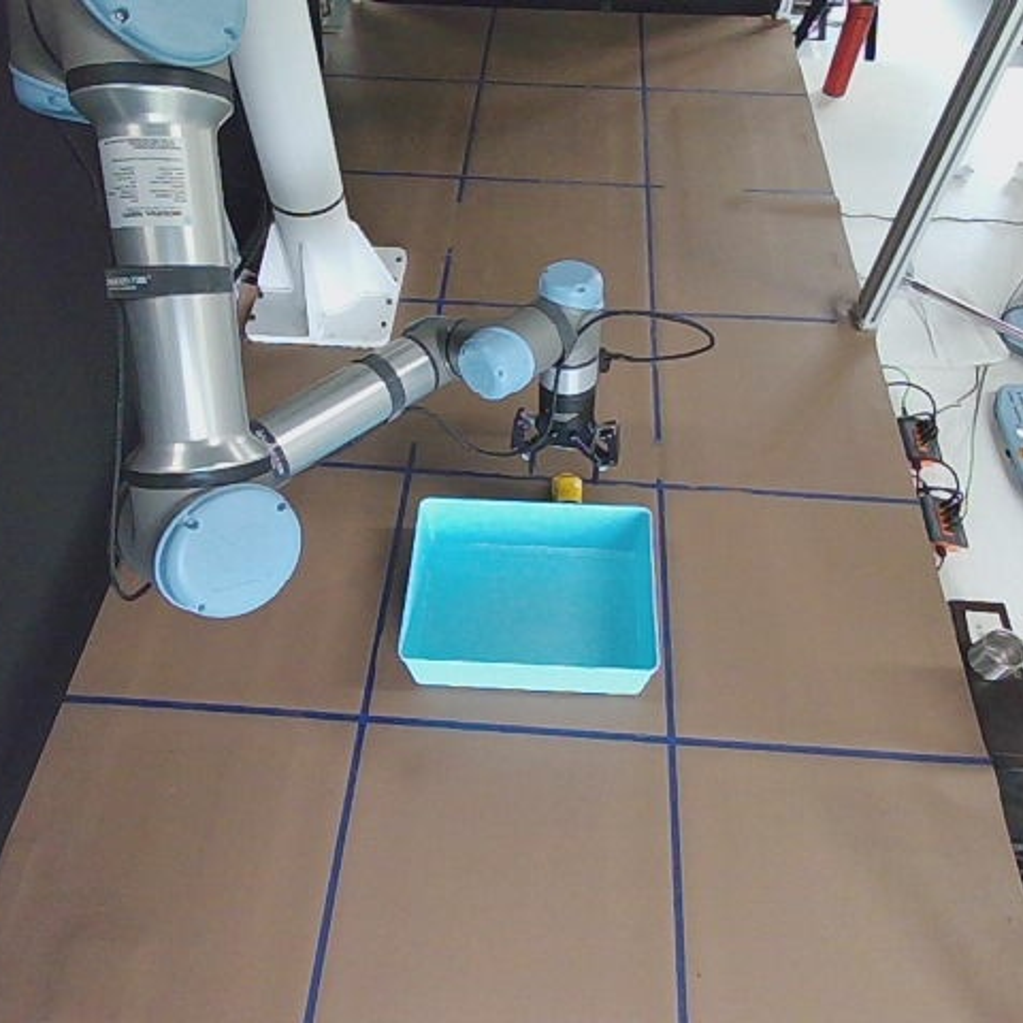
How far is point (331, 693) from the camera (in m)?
1.04
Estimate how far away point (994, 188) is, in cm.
187.7
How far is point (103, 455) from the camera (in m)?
1.26
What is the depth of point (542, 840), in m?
0.94
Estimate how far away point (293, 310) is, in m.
1.45
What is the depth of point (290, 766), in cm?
98.8
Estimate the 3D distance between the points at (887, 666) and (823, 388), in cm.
51.0
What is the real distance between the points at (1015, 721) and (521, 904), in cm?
70.7
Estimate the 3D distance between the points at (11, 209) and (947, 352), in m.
1.59
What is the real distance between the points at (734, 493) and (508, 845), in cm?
62.2
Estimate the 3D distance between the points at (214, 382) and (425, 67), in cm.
167.2
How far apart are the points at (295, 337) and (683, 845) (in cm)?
103.4
